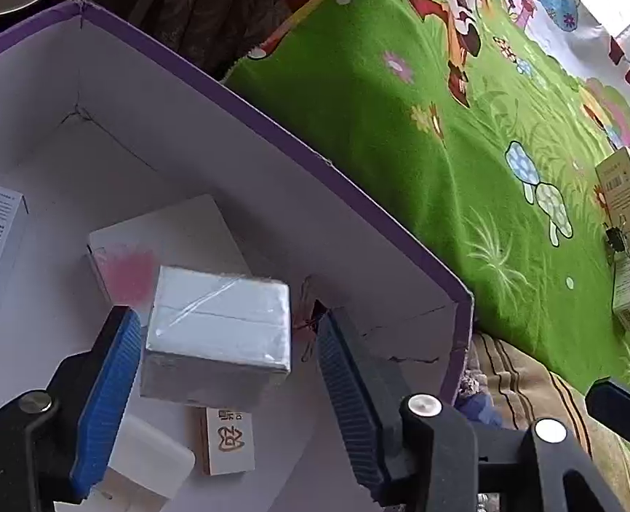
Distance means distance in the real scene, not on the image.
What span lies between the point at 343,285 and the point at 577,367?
0.206m

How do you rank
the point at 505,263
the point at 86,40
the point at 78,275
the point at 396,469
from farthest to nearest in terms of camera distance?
the point at 505,263
the point at 78,275
the point at 86,40
the point at 396,469

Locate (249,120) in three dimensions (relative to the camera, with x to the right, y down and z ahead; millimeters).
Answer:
(-34, -73, 232)

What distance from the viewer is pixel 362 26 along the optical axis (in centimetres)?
25.0

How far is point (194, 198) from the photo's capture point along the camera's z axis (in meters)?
0.282

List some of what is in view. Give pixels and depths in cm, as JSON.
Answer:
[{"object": "pink-marked white box", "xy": [162, 250], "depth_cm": 26.1}, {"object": "purple storage box", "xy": [380, 239], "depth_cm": 25.6}, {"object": "green cartoon sheet", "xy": [453, 170], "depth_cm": 29.7}]

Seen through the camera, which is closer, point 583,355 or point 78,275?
point 78,275

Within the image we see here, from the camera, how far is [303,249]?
0.300m

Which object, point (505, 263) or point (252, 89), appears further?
point (505, 263)

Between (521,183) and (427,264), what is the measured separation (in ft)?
0.473

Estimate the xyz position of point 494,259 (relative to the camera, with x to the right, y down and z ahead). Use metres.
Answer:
(0.122, 0.005, 0.287)

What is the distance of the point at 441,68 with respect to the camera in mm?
327

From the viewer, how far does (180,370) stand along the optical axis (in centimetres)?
10.1

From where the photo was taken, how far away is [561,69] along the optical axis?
1.735 feet

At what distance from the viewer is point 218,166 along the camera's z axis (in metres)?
0.272

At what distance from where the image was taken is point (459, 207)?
0.936 feet

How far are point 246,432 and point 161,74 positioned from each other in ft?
0.737

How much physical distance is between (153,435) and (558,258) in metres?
0.324
